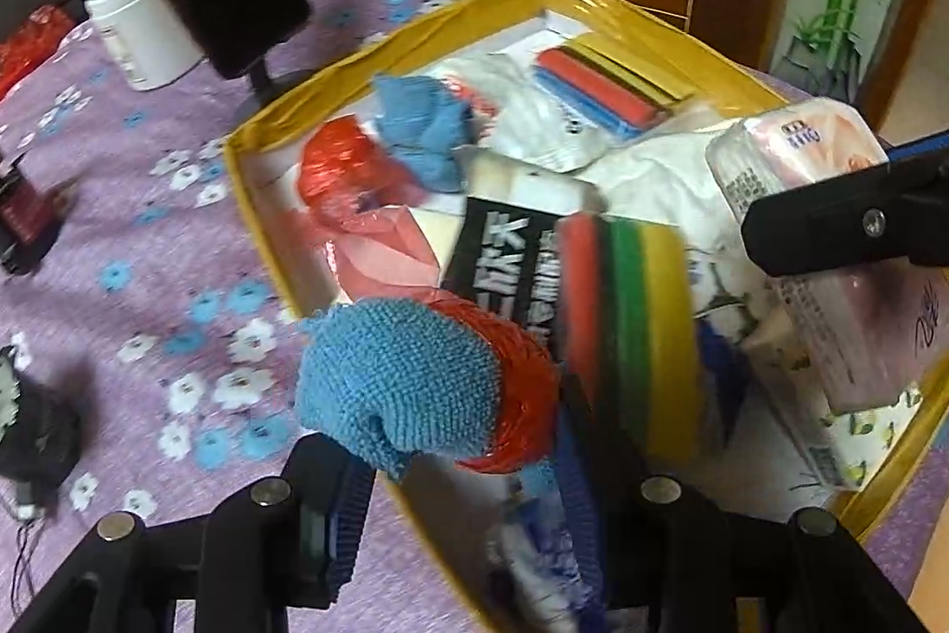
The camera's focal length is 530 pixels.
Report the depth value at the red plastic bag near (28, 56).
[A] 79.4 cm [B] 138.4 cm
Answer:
[A]
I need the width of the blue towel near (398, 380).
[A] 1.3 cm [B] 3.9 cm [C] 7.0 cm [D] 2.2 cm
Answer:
[B]
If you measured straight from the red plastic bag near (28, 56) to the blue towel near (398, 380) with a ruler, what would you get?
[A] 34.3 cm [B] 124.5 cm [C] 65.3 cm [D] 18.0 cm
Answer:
[B]
